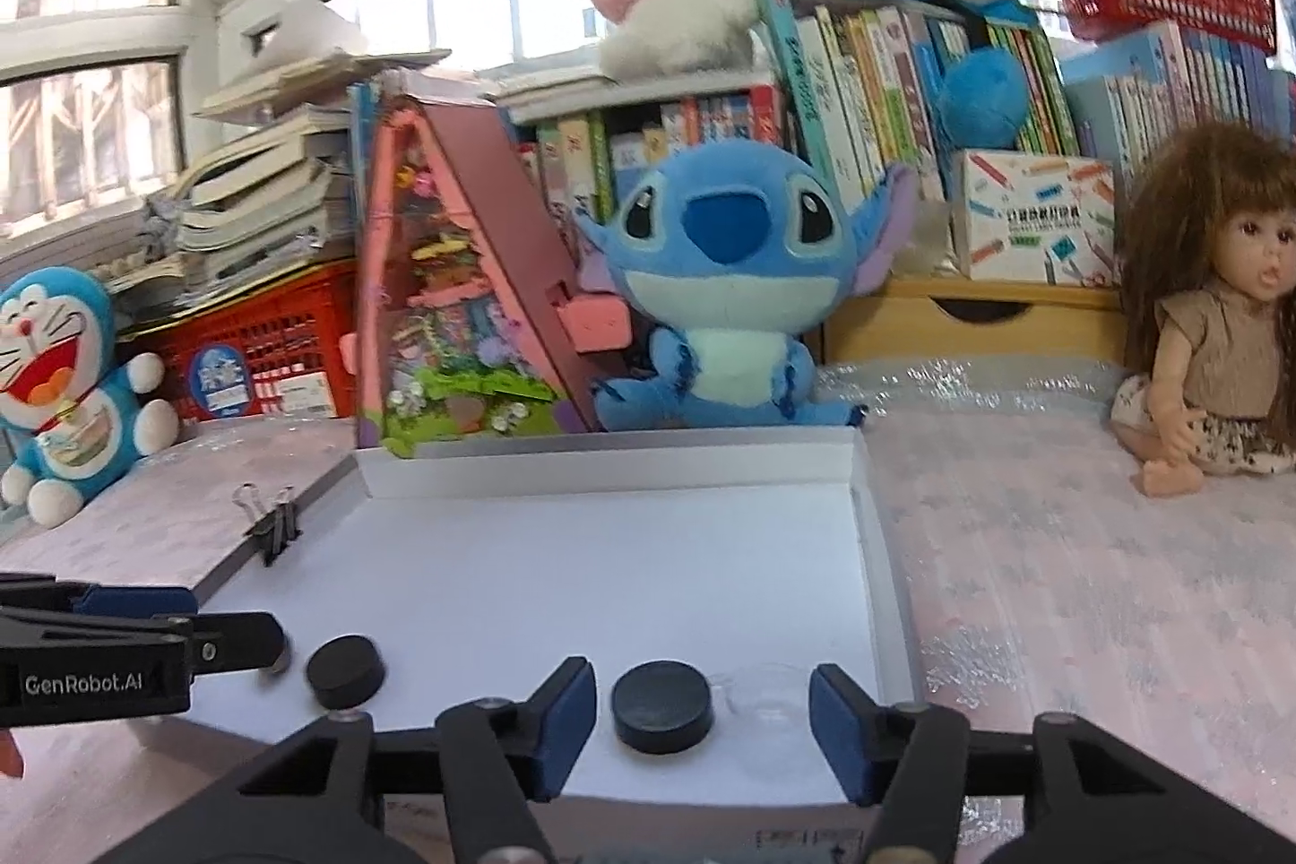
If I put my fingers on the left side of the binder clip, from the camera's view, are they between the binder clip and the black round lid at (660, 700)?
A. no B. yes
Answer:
A
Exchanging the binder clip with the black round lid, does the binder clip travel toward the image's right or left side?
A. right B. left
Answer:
A
